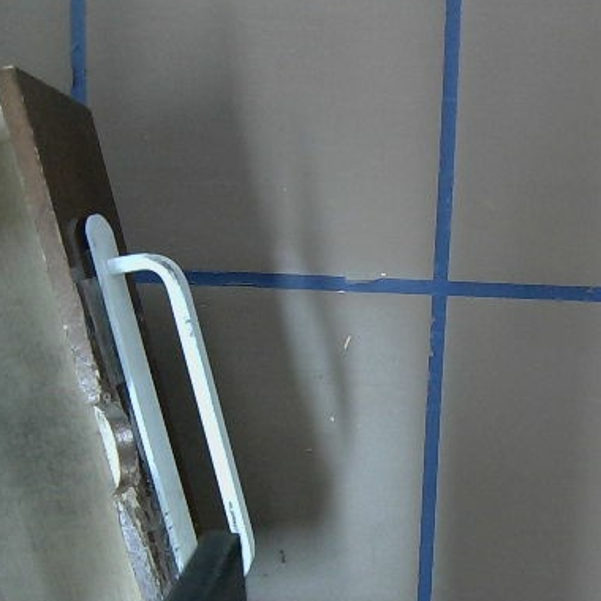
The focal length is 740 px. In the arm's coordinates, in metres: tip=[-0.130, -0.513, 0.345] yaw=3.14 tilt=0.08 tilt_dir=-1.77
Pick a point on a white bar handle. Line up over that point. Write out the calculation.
White bar handle: pixel (113, 268)
Where the gripper would land: (433, 363)
Error right in the picture: about -0.145 m
Error up in the picture: about 0.065 m
Picture right, in the arm's axes = (cos(yaw), sin(yaw)) = (cos(3.14), sin(3.14)) = (-1.000, 0.002)
Picture up, in the arm's axes = (-sin(yaw), cos(yaw)) = (-0.002, -1.000)
Move = error right * picture right + error up * picture up = -0.145 * (-1.000, 0.002) + 0.065 * (-0.002, -1.000) = (0.145, -0.065) m
Target = tip + move = (-0.130, -0.513) + (0.145, -0.065) = (0.015, -0.578) m
Length of the move = sqrt(0.145^2 + (-0.065)^2) = 0.159 m
Lined up before moving (within 0.02 m)? 0.159 >= 0.02, so no
